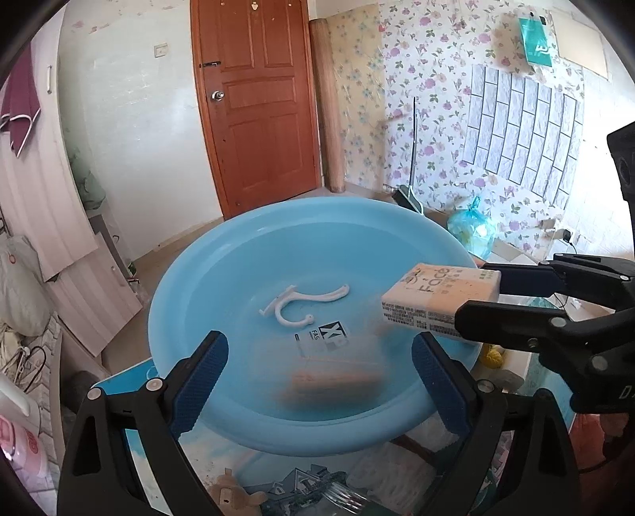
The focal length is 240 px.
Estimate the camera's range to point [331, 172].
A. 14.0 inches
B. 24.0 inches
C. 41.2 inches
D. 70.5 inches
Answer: D
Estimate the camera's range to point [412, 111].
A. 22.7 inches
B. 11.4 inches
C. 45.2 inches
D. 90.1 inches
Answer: C
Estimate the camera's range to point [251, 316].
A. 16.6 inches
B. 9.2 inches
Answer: B
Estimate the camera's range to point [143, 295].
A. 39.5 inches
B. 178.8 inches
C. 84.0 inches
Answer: A
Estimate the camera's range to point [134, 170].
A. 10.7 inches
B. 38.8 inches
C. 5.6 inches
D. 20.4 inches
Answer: B
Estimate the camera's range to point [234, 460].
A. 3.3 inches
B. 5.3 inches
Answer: B
